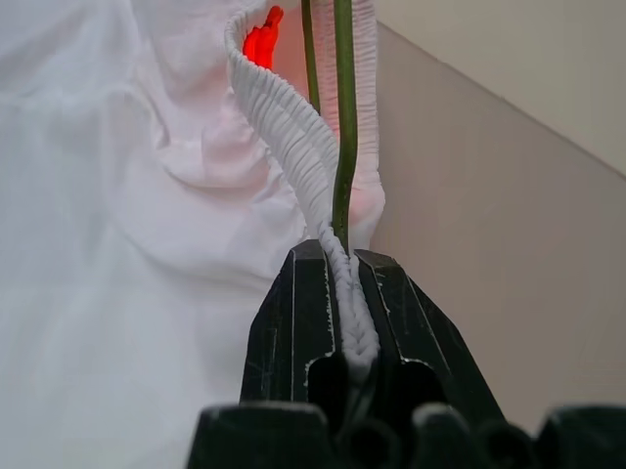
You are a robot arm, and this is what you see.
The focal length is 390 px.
lens-to-surface at (38,154) distance (cm): 20.3
the gathered waistband located at (294,128) depth (from camera) (cm): 10.5
the surface at (140,26) z-depth (cm): 23.2
the surface at (261,318) distance from lens (cm): 6.6
